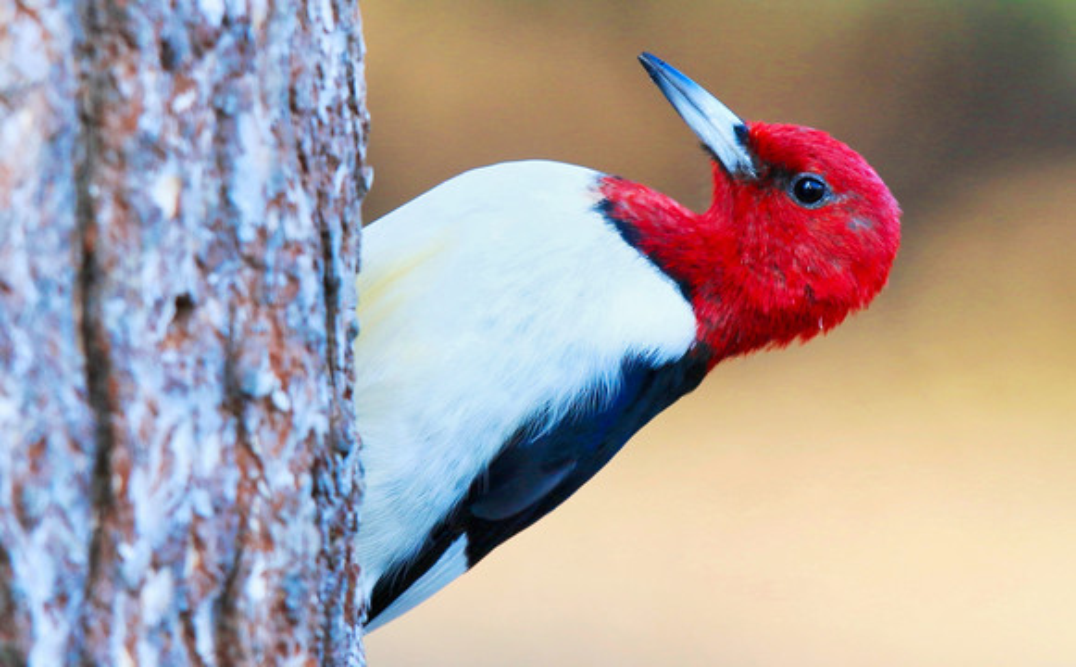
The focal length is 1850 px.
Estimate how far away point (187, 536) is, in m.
0.241
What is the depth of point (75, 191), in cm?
23.1
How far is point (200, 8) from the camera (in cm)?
23.6
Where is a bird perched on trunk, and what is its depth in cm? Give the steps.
Location: (578, 321)
Opposite edges: (367, 465), (845, 149)
Size in pixels = √((845 − 367)² + (465 − 149)²) = 573 px
Actual size ≈ 10.0 cm
Depth = focal length × actual size ÷ size in pixels = 1850 × 10.0 ÷ 573 = 32.3 cm
